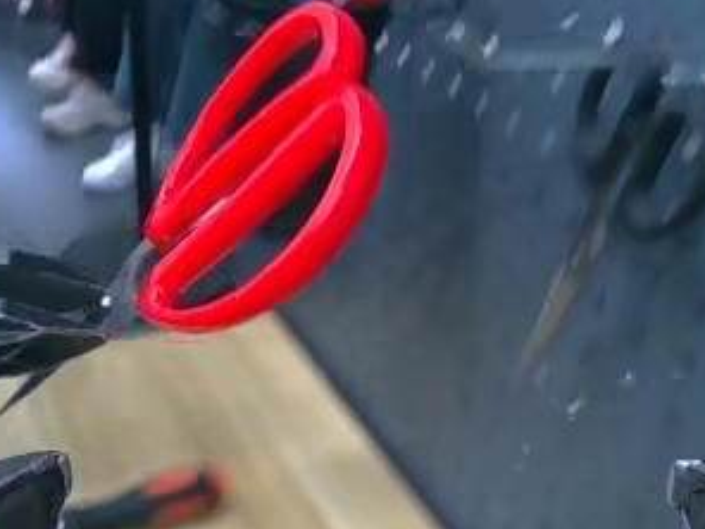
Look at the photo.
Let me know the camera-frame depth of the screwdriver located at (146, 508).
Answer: Roughly 18.2 inches from the viewpoint.
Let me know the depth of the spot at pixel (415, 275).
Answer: Roughly 20.6 inches from the viewpoint.
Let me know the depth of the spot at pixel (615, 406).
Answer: Roughly 14.9 inches from the viewpoint.
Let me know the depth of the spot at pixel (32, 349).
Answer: Roughly 10.6 inches from the viewpoint.
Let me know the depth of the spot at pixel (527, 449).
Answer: Roughly 17.6 inches from the viewpoint.
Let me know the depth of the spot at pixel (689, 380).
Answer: Roughly 13.3 inches from the viewpoint.
